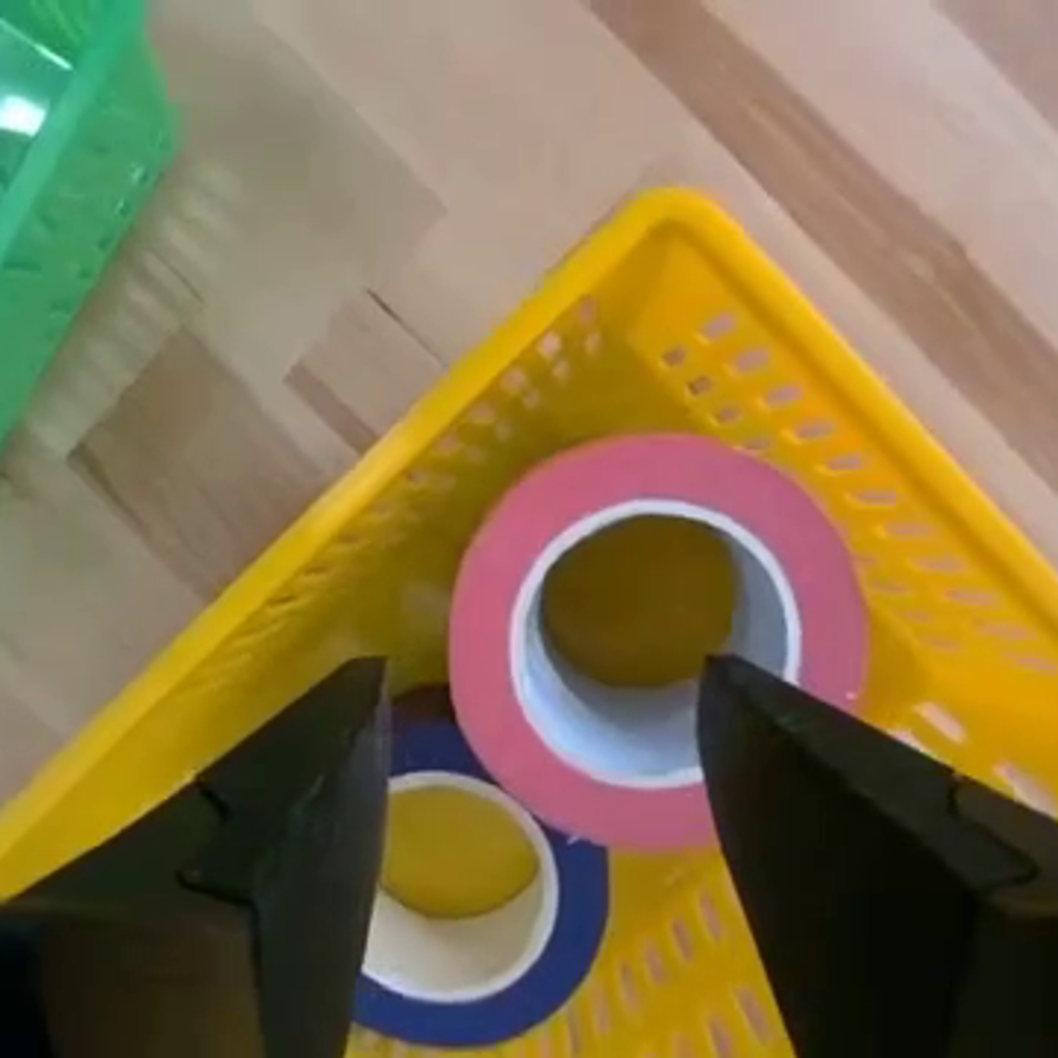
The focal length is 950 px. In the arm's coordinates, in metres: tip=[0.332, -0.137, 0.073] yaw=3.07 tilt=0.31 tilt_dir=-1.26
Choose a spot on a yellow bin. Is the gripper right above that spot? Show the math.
Yellow bin: at (980, 706)
Spot straight below the gripper: (564, 600)
Error right in the image ~ 0.073 m
Error up in the image ~ -0.017 m
Image right, in the arm's axes = (cos(yaw), sin(yaw)) = (cos(3.07), sin(3.07)) = (-0.997, 0.072)
Image up, in the arm's axes = (-sin(yaw), cos(yaw)) = (-0.072, -0.997)
Move = error right * image right + error up * image up = 0.073 * (-0.997, 0.072) + (-0.017) * (-0.072, -0.997) = (-0.072, 0.022) m
Target = tip + move = (0.332, -0.137) + (-0.072, 0.022) = (0.260, -0.115) m
Distance to move = sqrt((-0.072)**2 + 0.022**2) = 0.075 m
Lined up (within 0.02 m)? 0.075 >= 0.02, so no
